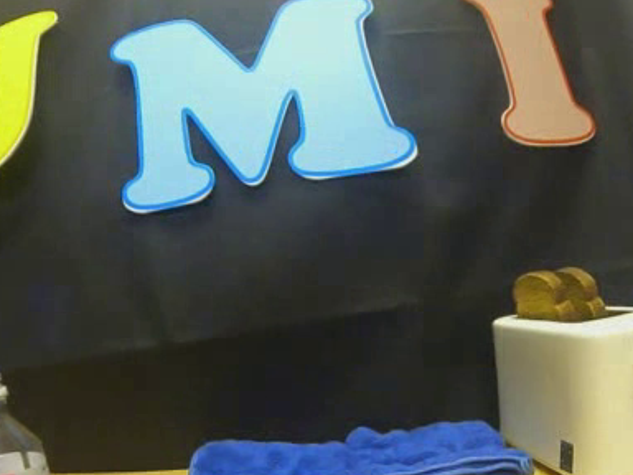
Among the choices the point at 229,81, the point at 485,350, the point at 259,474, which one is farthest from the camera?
the point at 229,81

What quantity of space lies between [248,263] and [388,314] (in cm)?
18.8

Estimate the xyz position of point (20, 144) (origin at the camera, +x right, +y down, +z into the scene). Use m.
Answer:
(-0.423, -0.176, 0.680)

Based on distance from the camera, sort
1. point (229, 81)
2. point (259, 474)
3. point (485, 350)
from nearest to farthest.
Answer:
point (259, 474) < point (485, 350) < point (229, 81)

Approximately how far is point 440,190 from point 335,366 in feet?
0.950

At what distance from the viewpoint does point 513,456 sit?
1.403 ft

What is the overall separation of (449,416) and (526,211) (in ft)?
1.059

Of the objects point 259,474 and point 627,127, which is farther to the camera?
point 627,127

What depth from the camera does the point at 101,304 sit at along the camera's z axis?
0.642 metres

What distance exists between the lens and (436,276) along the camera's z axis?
0.650 metres

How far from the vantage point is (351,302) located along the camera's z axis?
64.2cm

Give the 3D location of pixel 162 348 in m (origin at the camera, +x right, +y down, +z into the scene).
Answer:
(-0.196, 0.157, 0.634)

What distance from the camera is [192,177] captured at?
66.7 cm

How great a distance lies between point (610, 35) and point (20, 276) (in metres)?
1.016

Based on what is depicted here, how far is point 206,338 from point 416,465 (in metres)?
0.317

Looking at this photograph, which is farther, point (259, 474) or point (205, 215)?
point (205, 215)

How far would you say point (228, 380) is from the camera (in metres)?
0.629

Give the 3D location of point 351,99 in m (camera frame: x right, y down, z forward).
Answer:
(0.049, -0.211, 0.686)

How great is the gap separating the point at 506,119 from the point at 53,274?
26.27 inches

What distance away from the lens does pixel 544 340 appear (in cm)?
46.5

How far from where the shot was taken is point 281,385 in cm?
62.7

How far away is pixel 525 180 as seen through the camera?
68.1 cm

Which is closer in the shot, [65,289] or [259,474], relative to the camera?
[259,474]
